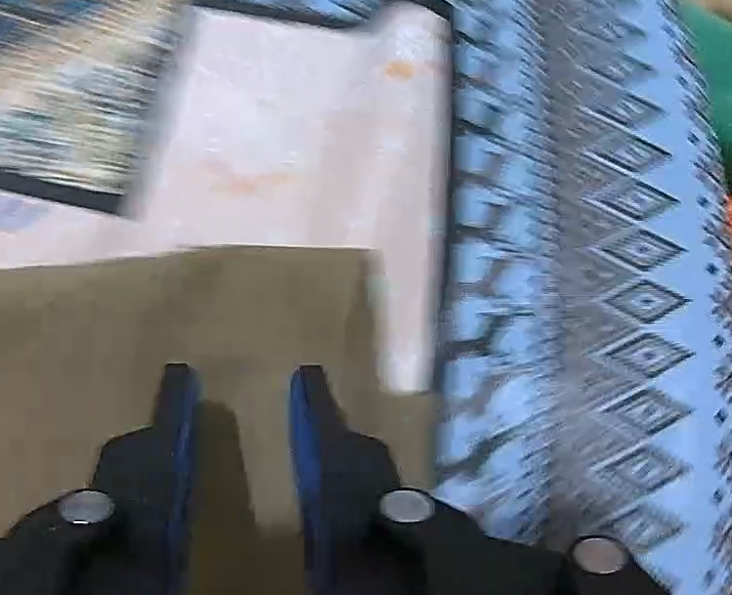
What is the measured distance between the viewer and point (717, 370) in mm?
163

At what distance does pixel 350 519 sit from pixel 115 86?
0.562 ft

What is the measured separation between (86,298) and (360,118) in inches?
4.00

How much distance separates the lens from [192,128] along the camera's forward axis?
195 millimetres

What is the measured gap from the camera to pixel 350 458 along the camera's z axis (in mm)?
100

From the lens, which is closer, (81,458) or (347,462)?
(347,462)

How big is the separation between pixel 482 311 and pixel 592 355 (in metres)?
0.033

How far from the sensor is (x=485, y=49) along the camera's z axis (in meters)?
0.201

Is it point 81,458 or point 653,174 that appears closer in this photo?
point 81,458

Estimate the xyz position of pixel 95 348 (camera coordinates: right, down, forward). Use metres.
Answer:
(-0.064, 0.013, 0.141)

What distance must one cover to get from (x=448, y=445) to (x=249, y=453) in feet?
0.169

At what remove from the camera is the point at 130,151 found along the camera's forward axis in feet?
0.621

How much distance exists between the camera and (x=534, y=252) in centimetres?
17.8

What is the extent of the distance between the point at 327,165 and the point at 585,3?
0.115 m

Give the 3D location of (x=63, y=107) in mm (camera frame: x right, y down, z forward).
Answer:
(-101, -64, 189)

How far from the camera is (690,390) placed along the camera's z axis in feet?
0.526

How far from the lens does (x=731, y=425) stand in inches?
6.22

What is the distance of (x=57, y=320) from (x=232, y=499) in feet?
0.199

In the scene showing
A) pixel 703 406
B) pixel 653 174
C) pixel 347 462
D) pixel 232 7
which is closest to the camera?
pixel 347 462

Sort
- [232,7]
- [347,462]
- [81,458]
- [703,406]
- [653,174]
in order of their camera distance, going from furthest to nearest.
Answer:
1. [232,7]
2. [653,174]
3. [703,406]
4. [81,458]
5. [347,462]

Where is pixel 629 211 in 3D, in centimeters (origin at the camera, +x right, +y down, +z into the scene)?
(8.1, -2.3, 17.9)

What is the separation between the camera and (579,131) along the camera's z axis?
0.189 metres

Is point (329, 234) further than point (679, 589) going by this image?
Yes
